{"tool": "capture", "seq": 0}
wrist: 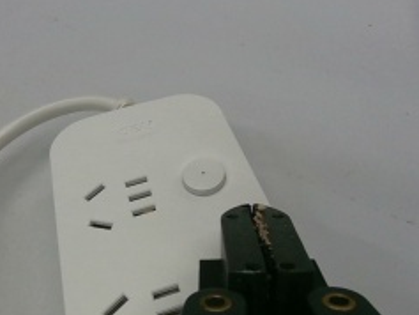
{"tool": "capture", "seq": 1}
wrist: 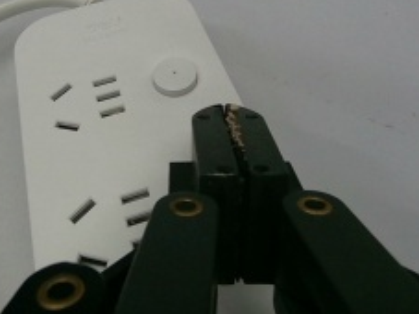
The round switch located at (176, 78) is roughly 1.4 centimetres across.
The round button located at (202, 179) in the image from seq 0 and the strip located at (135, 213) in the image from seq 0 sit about 2.5 centimetres from each other.
